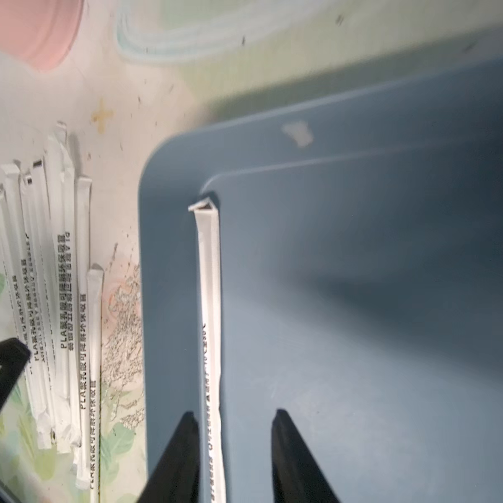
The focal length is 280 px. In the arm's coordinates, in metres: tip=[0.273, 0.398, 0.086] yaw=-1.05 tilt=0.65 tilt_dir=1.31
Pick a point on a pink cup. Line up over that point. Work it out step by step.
Pink cup: pixel (32, 28)
Going straight down, the gripper lands at: (285, 358)
Error right in the picture ≈ -0.178 m
Error up in the picture ≈ 0.202 m
Picture right, in the arm's axes = (cos(yaw), sin(yaw)) = (cos(-1.05), sin(-1.05)) = (0.498, -0.867)
Picture up, in the arm's axes = (-sin(yaw), cos(yaw)) = (0.867, 0.498)
Move = error right * picture right + error up * picture up = -0.178 * (0.498, -0.867) + 0.202 * (0.867, 0.498) = (0.086, 0.255) m
Goal = tip + move = (0.273, 0.398) + (0.086, 0.255) = (0.359, 0.653) m
Length of the move = sqrt(0.086^2 + 0.255^2) = 0.269 m
Lined up already (within 0.02 m)? 0.269 >= 0.02, so no
